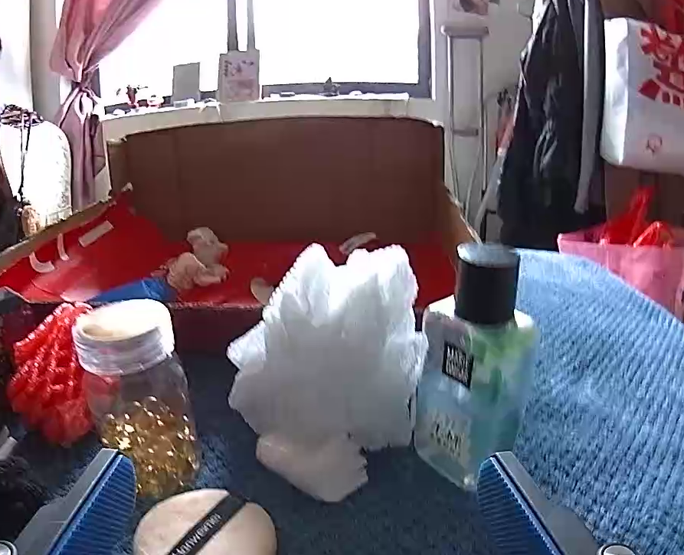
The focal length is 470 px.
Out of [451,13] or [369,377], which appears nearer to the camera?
[369,377]

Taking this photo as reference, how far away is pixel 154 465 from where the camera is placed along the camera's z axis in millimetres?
180

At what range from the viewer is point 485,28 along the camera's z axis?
1.640 meters

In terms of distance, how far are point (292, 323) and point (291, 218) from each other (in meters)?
0.332

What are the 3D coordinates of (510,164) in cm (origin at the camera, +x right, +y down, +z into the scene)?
(42.0, -28.7, 110.7)

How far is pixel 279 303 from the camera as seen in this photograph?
0.683 ft

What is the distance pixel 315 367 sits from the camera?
0.193 m

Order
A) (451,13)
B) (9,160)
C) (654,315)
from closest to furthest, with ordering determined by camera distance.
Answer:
(654,315)
(9,160)
(451,13)

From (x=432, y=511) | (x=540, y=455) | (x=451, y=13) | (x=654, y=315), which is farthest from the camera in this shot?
(x=451, y=13)

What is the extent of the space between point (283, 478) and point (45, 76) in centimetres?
241.0

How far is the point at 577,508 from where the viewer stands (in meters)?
0.172

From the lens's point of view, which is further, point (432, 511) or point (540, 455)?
point (540, 455)

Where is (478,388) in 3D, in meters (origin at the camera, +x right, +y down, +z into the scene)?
(0.055, 0.043, 0.179)

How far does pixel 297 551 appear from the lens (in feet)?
0.513

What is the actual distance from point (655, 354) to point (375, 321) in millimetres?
249

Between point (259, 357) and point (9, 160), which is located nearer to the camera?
point (259, 357)

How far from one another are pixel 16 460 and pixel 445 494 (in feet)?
0.610

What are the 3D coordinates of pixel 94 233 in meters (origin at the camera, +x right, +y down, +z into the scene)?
(-0.256, -0.052, 0.446)

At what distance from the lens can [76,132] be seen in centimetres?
189.6

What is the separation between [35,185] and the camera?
1.639m

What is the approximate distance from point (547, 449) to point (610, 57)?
97.8cm

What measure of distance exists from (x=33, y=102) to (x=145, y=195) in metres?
2.006

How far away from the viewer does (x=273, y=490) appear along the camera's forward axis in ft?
0.619
